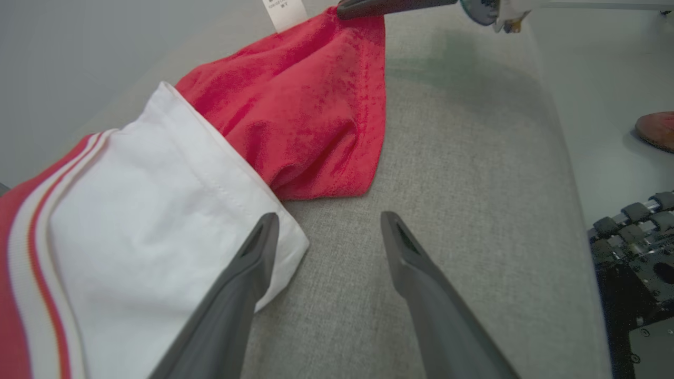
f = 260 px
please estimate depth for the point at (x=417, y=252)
8.1 centimeters.

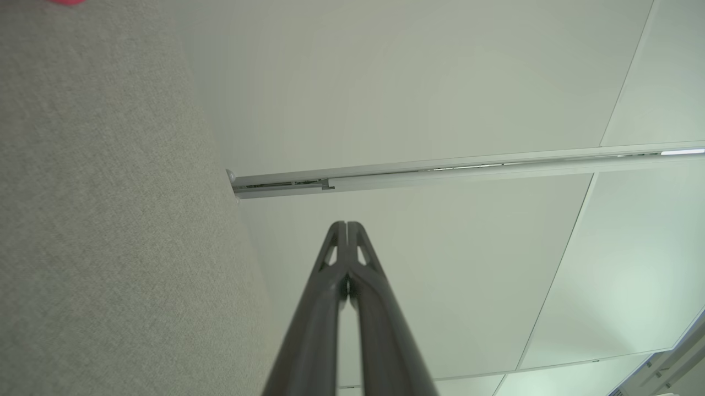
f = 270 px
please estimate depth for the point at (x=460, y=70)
61.3 centimeters.

